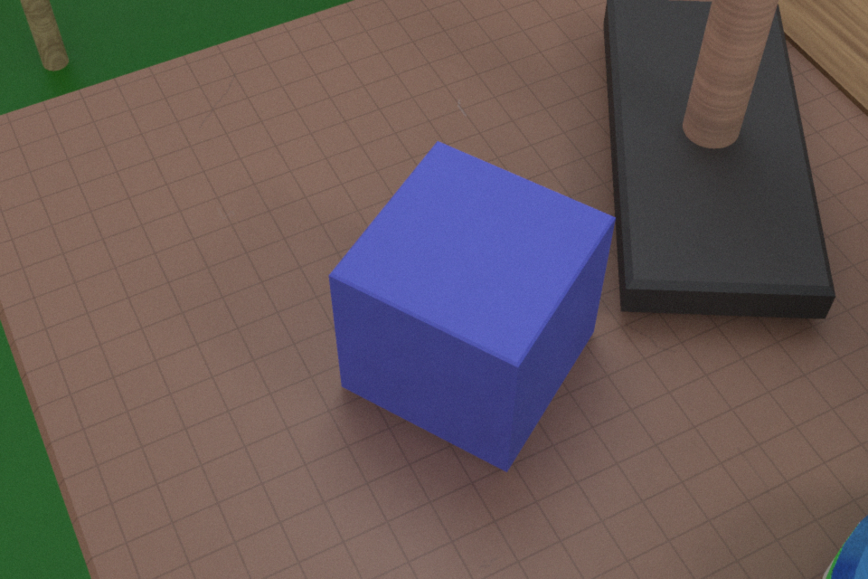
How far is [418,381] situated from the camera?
0.303 meters

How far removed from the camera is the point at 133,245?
1.181 feet

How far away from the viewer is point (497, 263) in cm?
29.0

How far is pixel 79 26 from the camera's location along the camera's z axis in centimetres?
133.7

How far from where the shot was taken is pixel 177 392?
0.329 metres

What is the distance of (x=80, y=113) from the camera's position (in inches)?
15.49

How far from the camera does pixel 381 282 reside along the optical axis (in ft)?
0.938

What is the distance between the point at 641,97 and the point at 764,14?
61 millimetres

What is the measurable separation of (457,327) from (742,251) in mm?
103

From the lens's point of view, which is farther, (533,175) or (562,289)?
(533,175)

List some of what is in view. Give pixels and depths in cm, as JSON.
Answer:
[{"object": "cube", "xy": [469, 301], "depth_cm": 28.3}]

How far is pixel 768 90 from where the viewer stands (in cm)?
37.6

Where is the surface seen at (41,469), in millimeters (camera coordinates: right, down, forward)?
(-333, 153, 1003)

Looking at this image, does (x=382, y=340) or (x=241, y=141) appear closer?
(x=382, y=340)

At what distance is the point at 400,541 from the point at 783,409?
11.2 cm

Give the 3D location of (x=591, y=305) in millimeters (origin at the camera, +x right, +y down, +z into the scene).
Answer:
(43, 4, 320)

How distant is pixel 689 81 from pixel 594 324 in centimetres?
9.4

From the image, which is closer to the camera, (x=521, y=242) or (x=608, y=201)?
(x=521, y=242)
